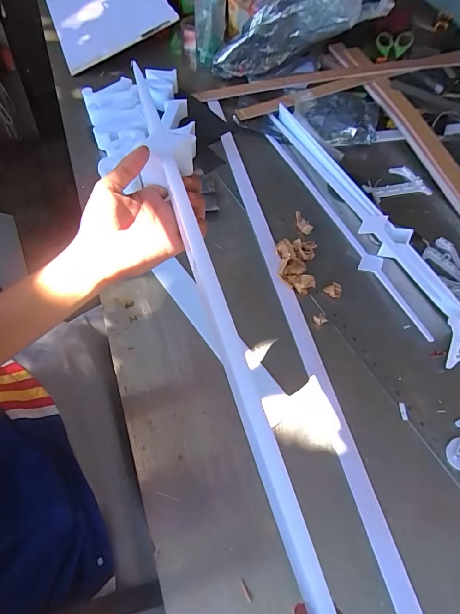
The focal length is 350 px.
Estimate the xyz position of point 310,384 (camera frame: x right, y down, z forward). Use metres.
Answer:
(0.123, 0.121, 0.558)

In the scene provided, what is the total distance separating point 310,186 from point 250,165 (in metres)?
0.177

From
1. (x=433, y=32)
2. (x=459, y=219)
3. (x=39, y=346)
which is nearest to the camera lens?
(x=39, y=346)

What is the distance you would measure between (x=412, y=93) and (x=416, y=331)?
629mm

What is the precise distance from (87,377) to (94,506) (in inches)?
6.86

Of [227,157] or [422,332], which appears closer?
[422,332]

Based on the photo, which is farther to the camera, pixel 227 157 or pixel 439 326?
pixel 227 157

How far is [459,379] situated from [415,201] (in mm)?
387

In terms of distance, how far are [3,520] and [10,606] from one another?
0.074 metres

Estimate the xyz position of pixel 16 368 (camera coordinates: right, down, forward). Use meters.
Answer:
(-0.300, 0.086, 0.469)

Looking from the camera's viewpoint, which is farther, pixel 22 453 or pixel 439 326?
pixel 439 326

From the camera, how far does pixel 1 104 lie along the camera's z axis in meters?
1.703

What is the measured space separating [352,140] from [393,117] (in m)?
0.146

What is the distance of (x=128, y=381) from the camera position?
0.547m

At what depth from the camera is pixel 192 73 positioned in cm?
112.1

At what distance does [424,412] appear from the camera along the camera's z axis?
553 mm

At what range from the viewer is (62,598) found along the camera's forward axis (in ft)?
1.152

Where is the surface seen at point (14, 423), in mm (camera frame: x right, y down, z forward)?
(-274, 147, 422)

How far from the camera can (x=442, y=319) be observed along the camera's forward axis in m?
0.626

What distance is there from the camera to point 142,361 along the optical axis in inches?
21.98

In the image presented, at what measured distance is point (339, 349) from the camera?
1.928ft

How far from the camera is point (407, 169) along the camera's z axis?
801mm

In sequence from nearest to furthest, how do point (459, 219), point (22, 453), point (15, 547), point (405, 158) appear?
point (15, 547) < point (22, 453) < point (459, 219) < point (405, 158)
